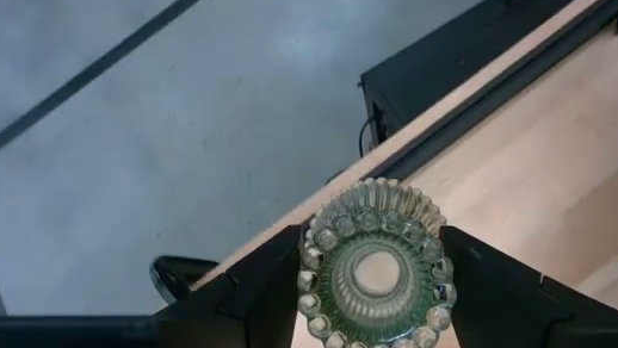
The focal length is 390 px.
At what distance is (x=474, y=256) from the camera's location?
81mm

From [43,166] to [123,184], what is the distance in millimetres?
353

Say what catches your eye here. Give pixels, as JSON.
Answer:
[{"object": "olive-green glass holder", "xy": [374, 273]}]

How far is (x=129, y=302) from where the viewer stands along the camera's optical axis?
1.278m

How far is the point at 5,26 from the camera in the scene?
67.93 inches

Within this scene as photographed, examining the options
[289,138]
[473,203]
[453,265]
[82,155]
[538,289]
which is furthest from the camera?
[82,155]

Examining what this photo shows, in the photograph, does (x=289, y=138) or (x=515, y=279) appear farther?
(x=289, y=138)

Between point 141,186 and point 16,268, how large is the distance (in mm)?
523

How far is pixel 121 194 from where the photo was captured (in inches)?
54.58

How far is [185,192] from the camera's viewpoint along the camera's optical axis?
1336mm

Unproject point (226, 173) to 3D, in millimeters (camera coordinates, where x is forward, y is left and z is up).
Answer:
(1322, 277, 2)

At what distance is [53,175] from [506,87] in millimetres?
1598

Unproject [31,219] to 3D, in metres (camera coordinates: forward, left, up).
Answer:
(1.438, 0.992, -0.165)

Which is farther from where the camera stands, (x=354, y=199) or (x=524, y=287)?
(x=354, y=199)

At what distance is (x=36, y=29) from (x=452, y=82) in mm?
1770

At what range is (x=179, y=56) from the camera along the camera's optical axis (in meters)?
1.490

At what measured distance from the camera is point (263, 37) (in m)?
1.434

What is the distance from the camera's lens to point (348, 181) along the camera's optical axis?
1.067 ft
